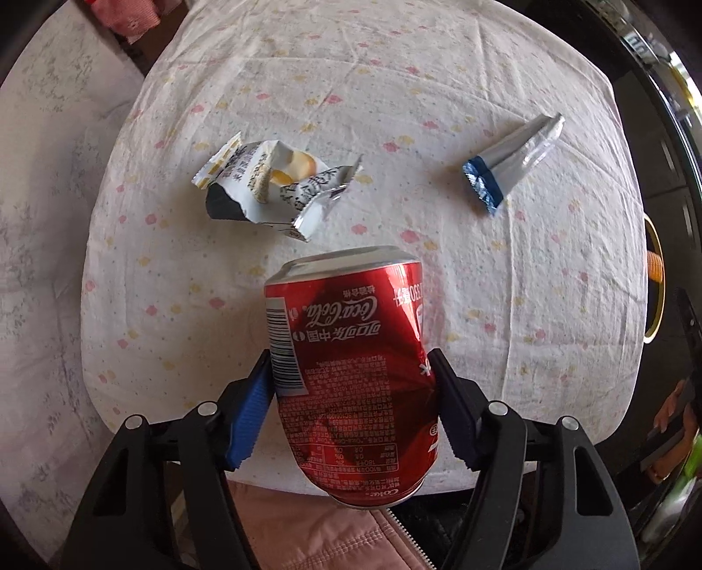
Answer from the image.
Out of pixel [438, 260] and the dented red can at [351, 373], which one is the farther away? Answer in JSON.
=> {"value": "pixel [438, 260]"}
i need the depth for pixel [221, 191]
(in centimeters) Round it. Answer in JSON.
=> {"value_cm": 11}
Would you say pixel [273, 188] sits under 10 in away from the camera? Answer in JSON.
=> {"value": true}
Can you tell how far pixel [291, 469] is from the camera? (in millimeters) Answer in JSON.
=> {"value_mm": 143}
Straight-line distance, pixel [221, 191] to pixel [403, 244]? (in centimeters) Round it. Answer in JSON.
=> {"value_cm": 10}
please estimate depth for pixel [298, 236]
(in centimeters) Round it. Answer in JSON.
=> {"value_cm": 13}
